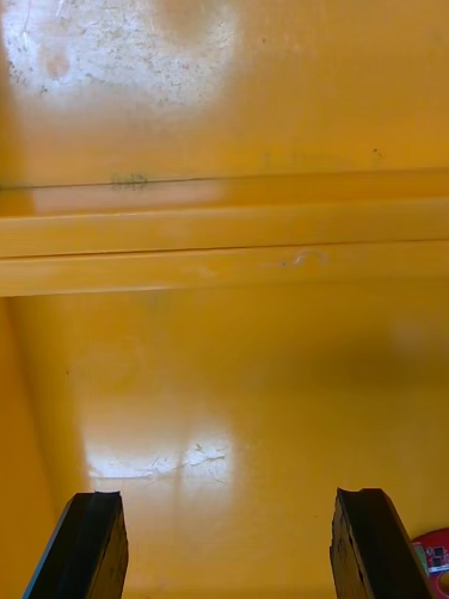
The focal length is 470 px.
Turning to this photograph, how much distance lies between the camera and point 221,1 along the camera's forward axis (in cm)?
20.1

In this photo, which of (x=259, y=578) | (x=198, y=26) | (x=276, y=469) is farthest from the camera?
(x=259, y=578)

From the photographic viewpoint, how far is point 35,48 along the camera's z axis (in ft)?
0.69

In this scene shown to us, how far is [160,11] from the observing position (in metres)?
0.20

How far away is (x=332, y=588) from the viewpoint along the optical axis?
0.32m

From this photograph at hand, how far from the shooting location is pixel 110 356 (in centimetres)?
26.4

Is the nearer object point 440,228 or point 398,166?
point 440,228

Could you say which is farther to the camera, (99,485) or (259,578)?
(259,578)

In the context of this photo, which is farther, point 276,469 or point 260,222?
point 276,469

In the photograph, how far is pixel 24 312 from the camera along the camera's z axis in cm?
25.7

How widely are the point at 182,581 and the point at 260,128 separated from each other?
0.966ft

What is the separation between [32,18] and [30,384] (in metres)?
0.19

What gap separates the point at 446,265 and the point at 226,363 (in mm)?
130

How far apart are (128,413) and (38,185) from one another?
0.14m

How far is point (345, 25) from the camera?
20.3 centimetres

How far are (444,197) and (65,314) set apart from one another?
194 mm

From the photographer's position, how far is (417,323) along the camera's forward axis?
250mm

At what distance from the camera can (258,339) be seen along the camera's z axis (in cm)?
25.6

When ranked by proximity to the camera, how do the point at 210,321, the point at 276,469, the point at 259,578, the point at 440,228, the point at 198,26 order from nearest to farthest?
the point at 440,228 → the point at 198,26 → the point at 210,321 → the point at 276,469 → the point at 259,578

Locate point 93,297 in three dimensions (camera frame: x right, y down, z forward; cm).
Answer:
(-7.0, -0.1, 25.2)

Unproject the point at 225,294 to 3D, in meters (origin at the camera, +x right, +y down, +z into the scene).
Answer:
(0.000, -0.003, 0.248)

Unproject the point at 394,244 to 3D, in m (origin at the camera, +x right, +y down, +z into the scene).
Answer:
(0.062, -0.020, 0.170)

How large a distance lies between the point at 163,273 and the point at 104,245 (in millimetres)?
24
